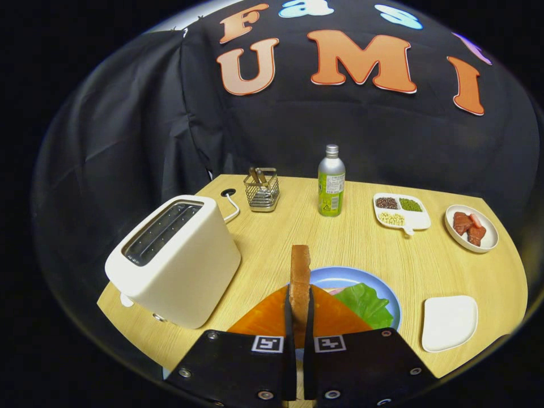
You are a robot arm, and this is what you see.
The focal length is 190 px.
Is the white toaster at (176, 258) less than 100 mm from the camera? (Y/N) N.
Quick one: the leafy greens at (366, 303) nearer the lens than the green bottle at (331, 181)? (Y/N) Y.
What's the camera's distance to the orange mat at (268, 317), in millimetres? 88 mm.
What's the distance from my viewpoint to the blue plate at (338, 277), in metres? 0.285 m.
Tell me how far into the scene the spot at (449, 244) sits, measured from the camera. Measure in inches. 11.1 in.
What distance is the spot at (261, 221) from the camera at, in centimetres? 48.3 cm.
